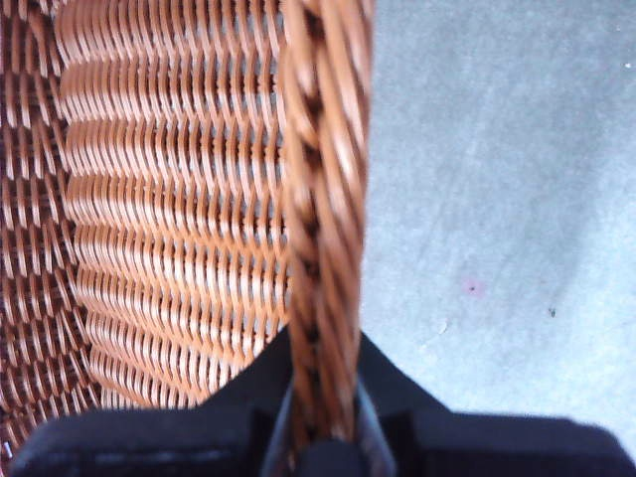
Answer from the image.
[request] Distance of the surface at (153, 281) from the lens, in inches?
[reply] ~8.0 inches
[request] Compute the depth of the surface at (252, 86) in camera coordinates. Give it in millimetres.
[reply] ~163 millimetres
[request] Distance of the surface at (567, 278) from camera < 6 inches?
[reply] No
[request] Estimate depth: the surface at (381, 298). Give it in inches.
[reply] ~9.9 inches
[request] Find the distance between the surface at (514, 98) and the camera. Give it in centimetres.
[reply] ~20.5 centimetres
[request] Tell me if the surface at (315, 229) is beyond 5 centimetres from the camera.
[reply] Yes
